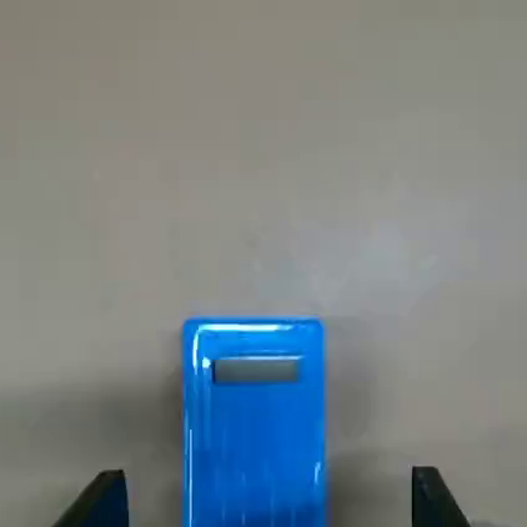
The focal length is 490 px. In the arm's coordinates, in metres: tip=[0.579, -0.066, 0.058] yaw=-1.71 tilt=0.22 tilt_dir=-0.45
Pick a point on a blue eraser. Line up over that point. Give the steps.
Blue eraser: pixel (255, 463)
Where the gripper would land: (273, 461)
Gap right in the image ≈ -0.006 m
Gap up in the image ≈ -0.001 m
Image right, in the arm's axes = (cos(yaw), sin(yaw)) = (cos(-1.71), sin(-1.71)) = (-0.139, -0.990)
Image up, in the arm's axes = (-sin(yaw), cos(yaw)) = (0.990, -0.139)
Move = gap right * image right + gap up * image up = -0.006 * (-0.139, -0.990) + (-0.001) * (0.990, -0.139) = (0.000, 0.006) m
New position = tip + move = (0.579, -0.066) + (0.000, 0.006) = (0.579, -0.060) m
Distance to move = sqrt(0.000^2 + 0.006^2) = 0.006 m
Lined up before moving (within 0.02 m)? 0.006 < 0.02, so yes
